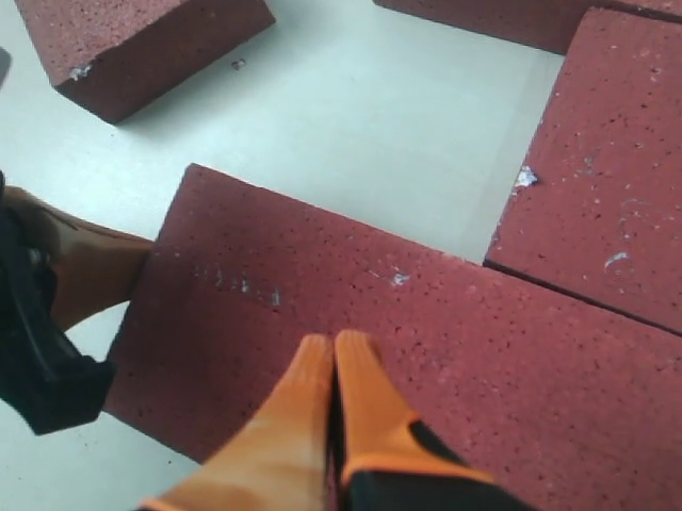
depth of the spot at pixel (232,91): 30.7 cm.
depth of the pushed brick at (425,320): 20.1 cm.
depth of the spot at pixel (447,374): 19.6 cm.
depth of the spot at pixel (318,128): 29.1 cm.
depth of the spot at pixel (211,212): 22.8 cm.
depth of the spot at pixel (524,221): 21.3 cm.
